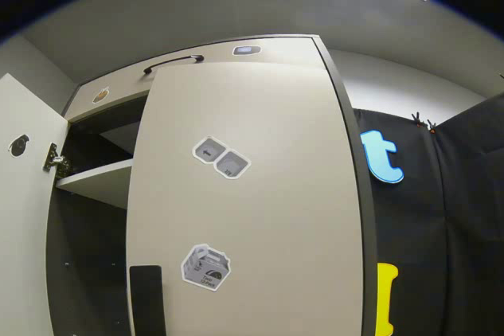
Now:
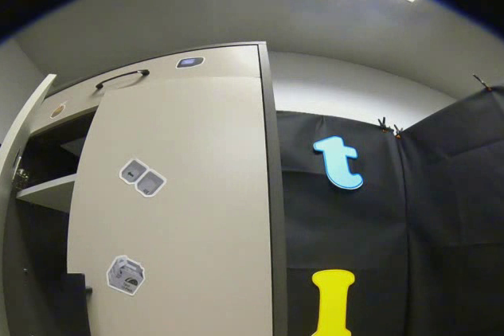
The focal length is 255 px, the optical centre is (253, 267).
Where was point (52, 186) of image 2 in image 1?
[101, 173]
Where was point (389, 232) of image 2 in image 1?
[429, 226]
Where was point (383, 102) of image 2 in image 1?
[414, 98]
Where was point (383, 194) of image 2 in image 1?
[422, 188]
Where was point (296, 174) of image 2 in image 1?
hidden
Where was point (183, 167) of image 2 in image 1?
[265, 150]
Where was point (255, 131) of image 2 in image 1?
[332, 117]
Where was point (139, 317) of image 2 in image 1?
[221, 311]
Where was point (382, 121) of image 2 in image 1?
[416, 116]
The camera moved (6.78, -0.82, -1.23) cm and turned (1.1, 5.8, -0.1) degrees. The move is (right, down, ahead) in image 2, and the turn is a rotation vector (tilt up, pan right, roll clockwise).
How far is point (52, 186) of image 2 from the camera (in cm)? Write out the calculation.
Match in image 1: (101, 173)
Lens distortion: too large to triangulate
Depth by eye ≈ 33.7 cm
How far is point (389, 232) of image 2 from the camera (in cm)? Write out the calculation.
Match in image 1: (429, 226)
Lens distortion: too large to triangulate
Depth by eye ≈ 90.8 cm
